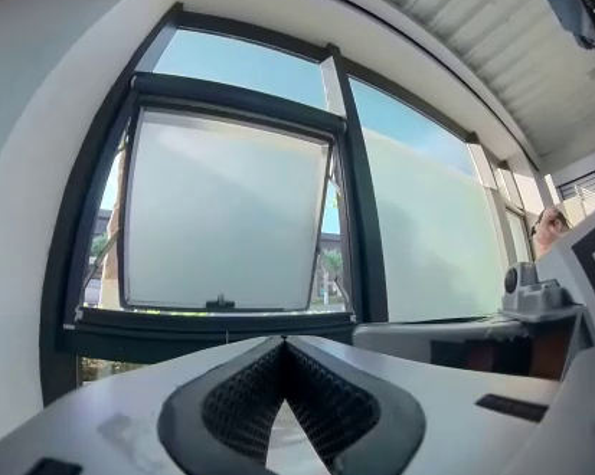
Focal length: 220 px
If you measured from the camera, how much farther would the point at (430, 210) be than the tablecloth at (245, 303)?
can't see any tablecloth
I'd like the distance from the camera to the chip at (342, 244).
not in the image
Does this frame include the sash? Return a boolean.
true
